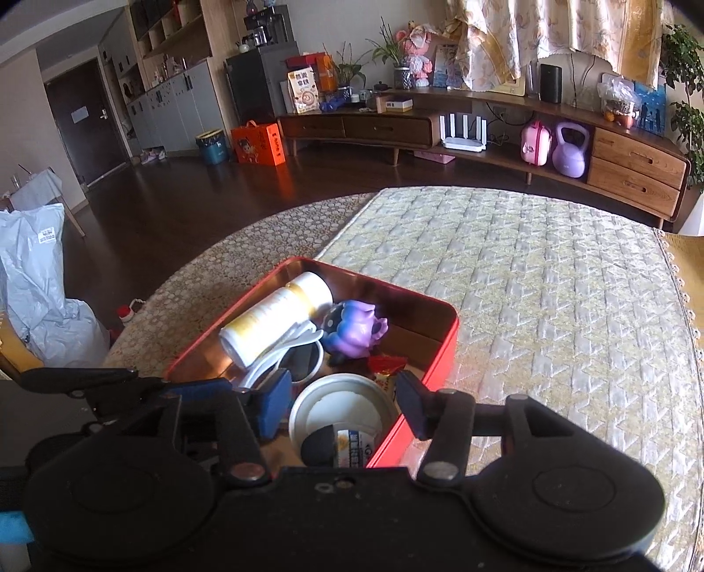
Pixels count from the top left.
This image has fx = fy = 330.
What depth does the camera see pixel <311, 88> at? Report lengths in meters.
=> 1.902m
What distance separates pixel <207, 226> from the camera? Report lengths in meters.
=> 1.697m
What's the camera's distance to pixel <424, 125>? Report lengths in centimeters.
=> 151.3cm
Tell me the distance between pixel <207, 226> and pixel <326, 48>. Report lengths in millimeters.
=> 1490mm
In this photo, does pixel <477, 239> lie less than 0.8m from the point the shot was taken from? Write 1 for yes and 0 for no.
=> 1
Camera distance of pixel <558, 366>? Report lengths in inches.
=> 10.0in
